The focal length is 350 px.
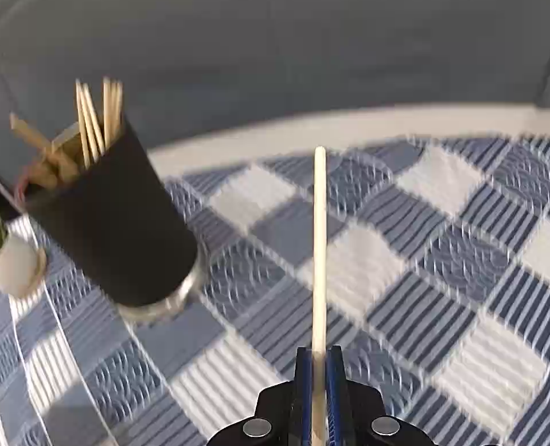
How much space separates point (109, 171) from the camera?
220 millimetres

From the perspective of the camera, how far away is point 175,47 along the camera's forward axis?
1.244ft

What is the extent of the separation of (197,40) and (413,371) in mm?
407

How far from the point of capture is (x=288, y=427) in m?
0.07

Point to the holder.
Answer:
(114,228)

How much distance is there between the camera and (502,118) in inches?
15.90

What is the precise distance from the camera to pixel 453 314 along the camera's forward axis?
0.25 m

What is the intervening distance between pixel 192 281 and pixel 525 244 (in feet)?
1.04

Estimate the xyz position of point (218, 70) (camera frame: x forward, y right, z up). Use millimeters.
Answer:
(406, -73, 190)

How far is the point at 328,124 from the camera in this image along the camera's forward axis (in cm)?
45.1

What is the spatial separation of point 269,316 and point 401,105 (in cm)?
32.1

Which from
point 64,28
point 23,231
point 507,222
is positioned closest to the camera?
point 507,222

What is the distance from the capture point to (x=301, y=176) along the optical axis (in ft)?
1.29

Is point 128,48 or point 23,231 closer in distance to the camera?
point 128,48

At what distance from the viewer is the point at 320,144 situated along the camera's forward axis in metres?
0.43

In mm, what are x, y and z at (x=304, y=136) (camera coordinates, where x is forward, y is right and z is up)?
(447, 36, 112)

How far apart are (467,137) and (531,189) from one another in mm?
102

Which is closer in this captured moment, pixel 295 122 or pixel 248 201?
pixel 248 201
